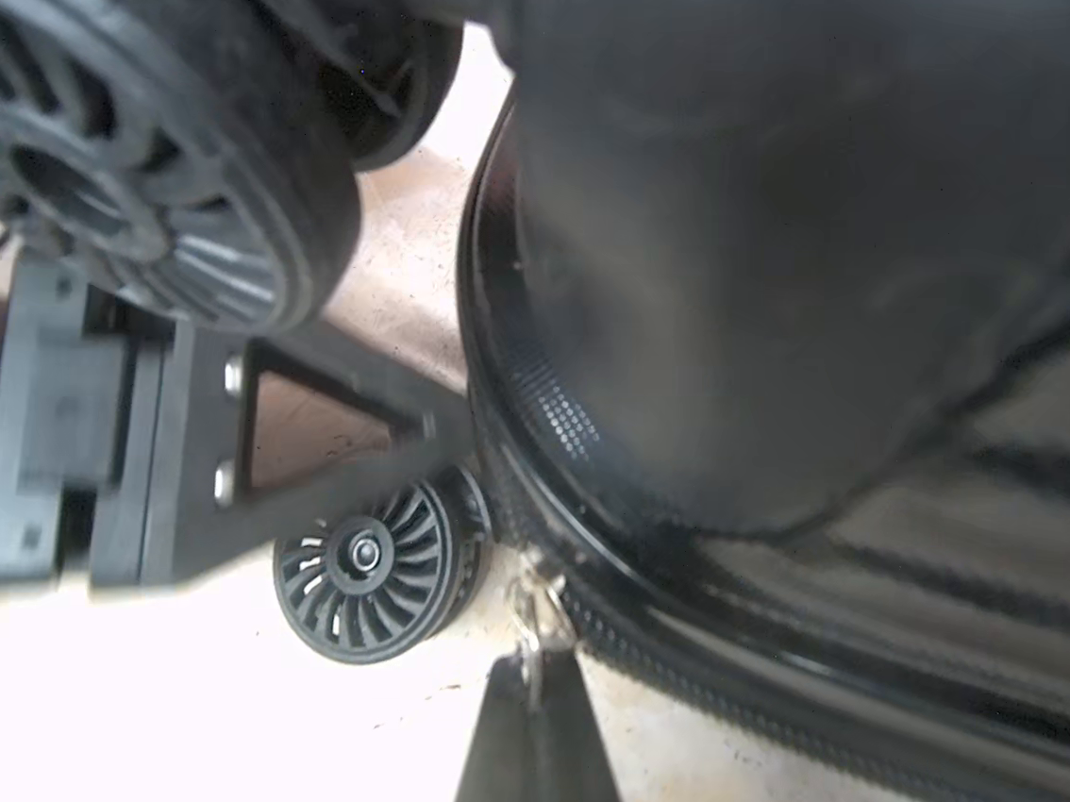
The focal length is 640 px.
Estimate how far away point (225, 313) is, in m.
0.084
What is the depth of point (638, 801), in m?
0.182
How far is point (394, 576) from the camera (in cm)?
19.4
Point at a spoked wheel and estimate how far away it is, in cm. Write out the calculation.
Position in the image: (381, 576)
Opposite edges: (287, 619), (487, 535)
Size in pixels = √((487 - 287)² + (619 - 535)²) = 217 px
True size ≈ 6.6 cm
Distance from the camera = focal length × true size / size in pixels = 640 × 6.6 / 217 = 19.5 cm
